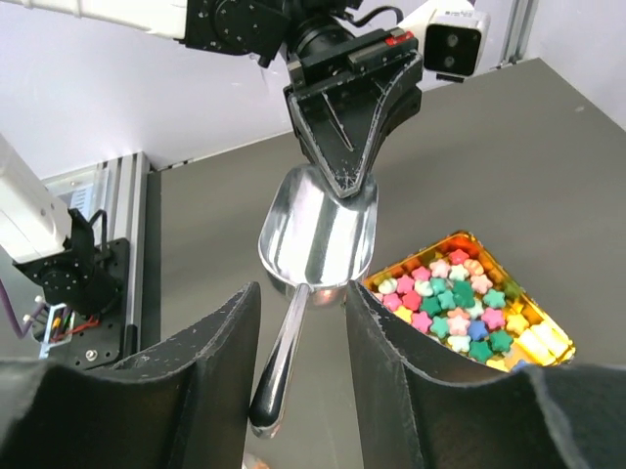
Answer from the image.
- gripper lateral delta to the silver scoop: right by 6 mm
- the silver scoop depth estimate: 213 mm
